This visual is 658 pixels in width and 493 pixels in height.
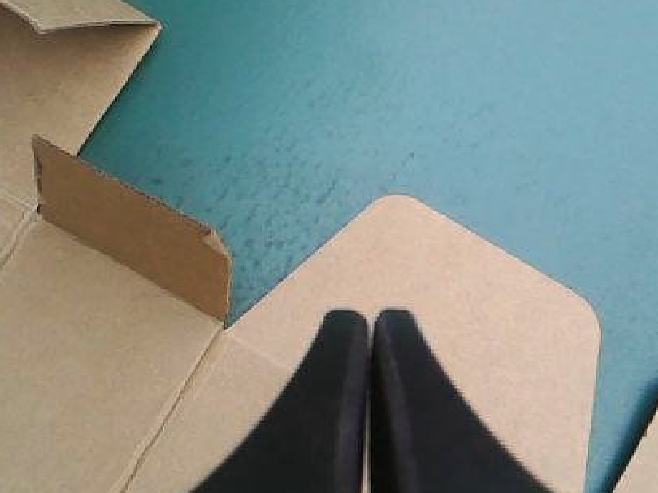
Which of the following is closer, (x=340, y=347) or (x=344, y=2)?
(x=340, y=347)

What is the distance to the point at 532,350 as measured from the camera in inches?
14.83

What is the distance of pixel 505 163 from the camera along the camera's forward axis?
0.387 metres

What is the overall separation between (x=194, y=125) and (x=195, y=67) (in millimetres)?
29

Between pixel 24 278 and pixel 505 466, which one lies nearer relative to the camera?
pixel 505 466

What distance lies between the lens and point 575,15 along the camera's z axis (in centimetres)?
40.1

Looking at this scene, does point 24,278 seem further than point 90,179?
Yes

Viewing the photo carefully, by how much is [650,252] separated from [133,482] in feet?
0.858

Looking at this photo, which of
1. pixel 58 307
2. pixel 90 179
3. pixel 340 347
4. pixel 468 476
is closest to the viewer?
pixel 468 476

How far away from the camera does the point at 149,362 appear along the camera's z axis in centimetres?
36.0

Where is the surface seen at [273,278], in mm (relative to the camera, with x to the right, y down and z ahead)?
(-25, 15, 370)

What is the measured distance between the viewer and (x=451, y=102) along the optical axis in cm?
38.9

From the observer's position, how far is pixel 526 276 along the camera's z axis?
38.1 cm

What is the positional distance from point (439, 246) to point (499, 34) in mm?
116

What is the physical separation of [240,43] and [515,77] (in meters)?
0.140

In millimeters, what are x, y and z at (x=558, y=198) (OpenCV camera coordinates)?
(114, -24, 387)

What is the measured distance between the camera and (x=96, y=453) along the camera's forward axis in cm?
35.3

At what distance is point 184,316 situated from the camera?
0.364 meters

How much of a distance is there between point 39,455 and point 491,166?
0.240 m

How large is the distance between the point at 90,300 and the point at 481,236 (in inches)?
7.20

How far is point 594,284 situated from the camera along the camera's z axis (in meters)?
0.383

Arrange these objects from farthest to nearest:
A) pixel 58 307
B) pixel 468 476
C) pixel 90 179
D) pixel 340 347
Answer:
pixel 58 307 > pixel 90 179 > pixel 340 347 > pixel 468 476

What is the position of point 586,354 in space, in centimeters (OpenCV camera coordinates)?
(12.2, 5.1, 37.9)
